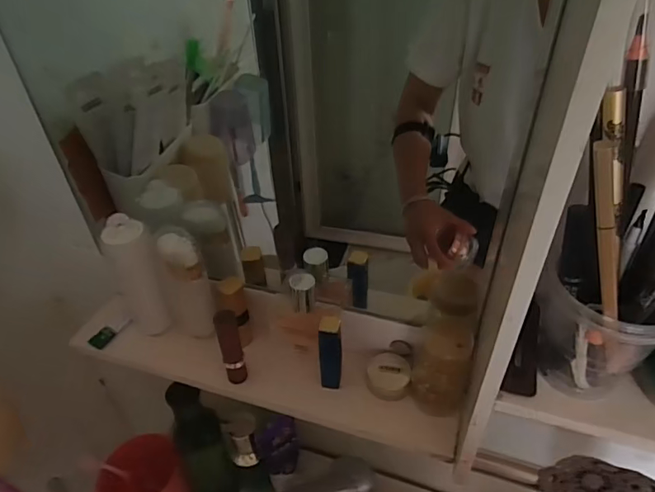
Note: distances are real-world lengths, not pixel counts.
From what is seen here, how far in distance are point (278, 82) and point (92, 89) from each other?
134.3 cm

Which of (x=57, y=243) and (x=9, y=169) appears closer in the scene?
(x=9, y=169)

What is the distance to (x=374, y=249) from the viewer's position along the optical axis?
2.241 meters

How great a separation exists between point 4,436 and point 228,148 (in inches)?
20.73

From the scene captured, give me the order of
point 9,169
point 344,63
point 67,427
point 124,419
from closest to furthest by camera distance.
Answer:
1. point 9,169
2. point 67,427
3. point 124,419
4. point 344,63

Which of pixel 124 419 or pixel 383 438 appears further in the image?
pixel 124 419

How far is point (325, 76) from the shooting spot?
1758mm

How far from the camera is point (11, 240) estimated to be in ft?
1.774

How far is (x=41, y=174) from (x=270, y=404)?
39.3 cm

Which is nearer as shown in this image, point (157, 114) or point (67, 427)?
point (157, 114)

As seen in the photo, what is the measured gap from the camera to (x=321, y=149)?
1930 mm

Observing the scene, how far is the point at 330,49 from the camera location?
1701mm

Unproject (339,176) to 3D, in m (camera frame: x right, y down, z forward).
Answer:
(0.051, -0.298, 2.015)

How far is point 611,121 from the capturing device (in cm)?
21.7

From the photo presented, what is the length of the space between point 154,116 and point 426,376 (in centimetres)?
44.2

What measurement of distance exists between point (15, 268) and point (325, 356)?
39.4cm

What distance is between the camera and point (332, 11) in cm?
161.1

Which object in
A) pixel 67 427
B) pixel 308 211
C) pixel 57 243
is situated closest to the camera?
pixel 57 243

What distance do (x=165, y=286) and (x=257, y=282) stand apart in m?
0.092

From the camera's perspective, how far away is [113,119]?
0.577 metres

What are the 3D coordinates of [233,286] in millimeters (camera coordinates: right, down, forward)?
(-88, 37, 437)

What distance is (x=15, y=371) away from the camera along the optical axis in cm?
58.0

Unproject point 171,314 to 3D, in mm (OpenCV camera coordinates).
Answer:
(-159, 71, 483)
